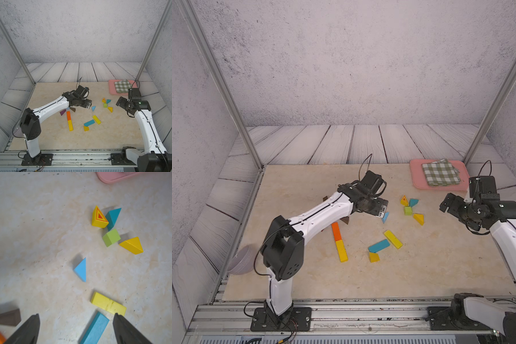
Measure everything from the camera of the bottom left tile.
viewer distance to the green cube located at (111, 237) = 253mm
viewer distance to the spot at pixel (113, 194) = 310mm
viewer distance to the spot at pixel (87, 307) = 236mm
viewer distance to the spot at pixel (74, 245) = 252mm
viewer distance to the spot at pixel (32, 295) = 205mm
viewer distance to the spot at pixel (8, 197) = 223mm
